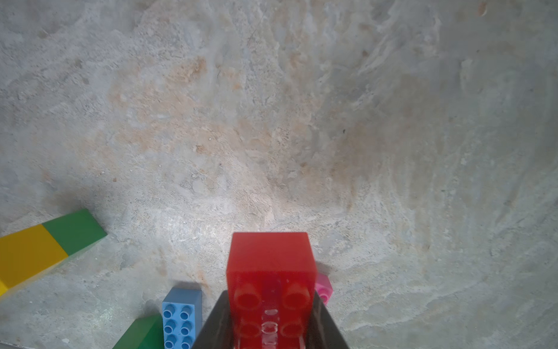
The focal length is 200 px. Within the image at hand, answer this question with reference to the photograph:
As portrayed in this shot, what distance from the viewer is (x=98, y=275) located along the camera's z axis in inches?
7.76

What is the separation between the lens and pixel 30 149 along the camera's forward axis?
0.178m

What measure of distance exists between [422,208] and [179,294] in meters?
0.245

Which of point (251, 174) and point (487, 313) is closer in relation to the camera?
point (251, 174)

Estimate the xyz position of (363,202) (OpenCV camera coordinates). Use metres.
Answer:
(0.077, 0.024, 0.188)

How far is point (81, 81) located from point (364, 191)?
26.7 cm

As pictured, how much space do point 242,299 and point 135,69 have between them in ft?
0.636

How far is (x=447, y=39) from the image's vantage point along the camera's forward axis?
17.0 cm

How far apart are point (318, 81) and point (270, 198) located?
102 millimetres

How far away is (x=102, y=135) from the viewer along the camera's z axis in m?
0.177

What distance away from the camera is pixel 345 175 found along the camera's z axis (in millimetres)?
185

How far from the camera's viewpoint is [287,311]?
0.254 feet

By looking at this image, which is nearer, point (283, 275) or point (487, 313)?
point (283, 275)

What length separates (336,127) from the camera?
0.179 meters

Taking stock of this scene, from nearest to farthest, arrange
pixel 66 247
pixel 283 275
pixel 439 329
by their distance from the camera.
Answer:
1. pixel 283 275
2. pixel 66 247
3. pixel 439 329

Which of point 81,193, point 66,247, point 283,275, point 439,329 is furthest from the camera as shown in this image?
point 439,329

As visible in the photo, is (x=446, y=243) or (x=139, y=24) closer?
(x=139, y=24)

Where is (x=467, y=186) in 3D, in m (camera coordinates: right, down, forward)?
(0.166, 0.010, 0.187)

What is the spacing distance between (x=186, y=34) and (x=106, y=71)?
77 millimetres

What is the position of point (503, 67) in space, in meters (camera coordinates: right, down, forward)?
(0.179, -0.079, 0.174)

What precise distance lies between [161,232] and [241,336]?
5.98 inches

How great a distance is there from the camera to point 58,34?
0.166 metres

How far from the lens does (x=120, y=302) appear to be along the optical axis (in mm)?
202
